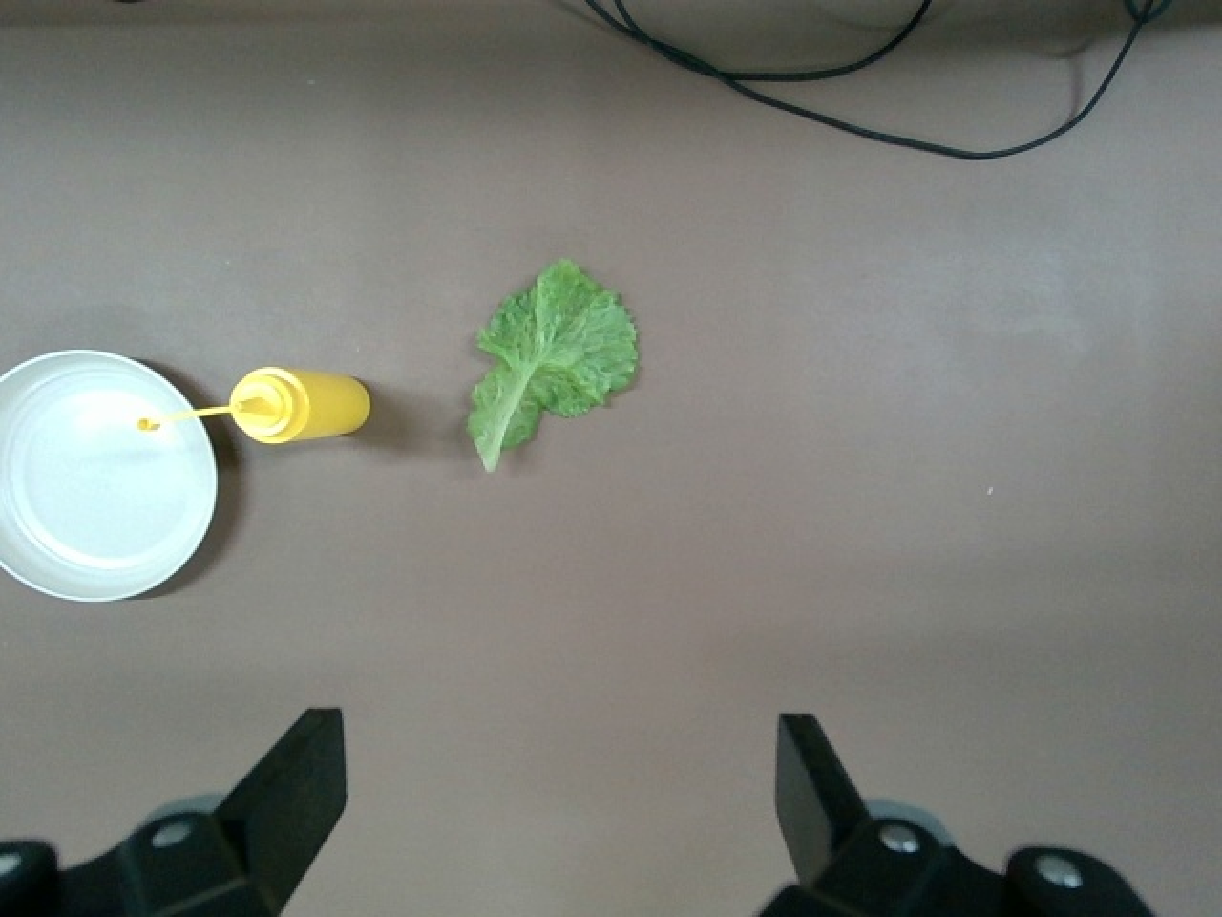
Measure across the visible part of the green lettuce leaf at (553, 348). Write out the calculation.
Physical span: about 14.2 cm
Edge pixels: (472, 397), (624, 306)
Span in pixels = sqrt((624 - 472)^2 + (397 - 306)^2) = 177 px
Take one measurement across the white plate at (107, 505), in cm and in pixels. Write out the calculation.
Physical span: about 19.5 cm
Edge pixels: (108, 354), (108, 600)
Span in pixels = 600 - 354 = 246 px
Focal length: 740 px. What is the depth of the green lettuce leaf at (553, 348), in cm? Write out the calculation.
Depth = focal length * physical span / span in pixels = 740 * 14.2 / 177 = 59.4 cm
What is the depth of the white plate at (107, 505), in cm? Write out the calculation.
Depth = focal length * physical span / span in pixels = 740 * 19.5 / 246 = 58.7 cm
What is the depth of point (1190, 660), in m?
0.63
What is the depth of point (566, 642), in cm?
61.8
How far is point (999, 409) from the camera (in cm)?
61.3
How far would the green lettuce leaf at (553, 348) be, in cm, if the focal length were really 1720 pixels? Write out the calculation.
Depth = focal length * physical span / span in pixels = 1720 * 14.2 / 177 = 138.0 cm
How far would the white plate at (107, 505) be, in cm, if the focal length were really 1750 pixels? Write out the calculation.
Depth = focal length * physical span / span in pixels = 1750 * 19.5 / 246 = 138.7 cm
